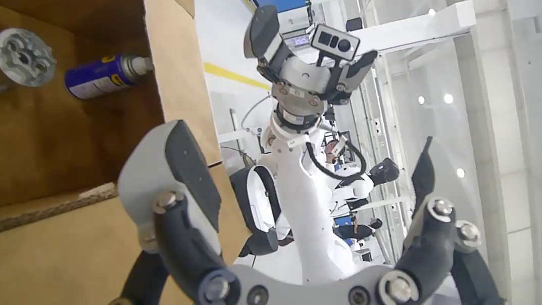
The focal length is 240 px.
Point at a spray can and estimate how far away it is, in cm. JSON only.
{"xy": [101, 75], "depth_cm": 28.9}
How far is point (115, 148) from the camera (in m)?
0.36
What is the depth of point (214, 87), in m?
2.34
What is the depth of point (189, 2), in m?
0.36
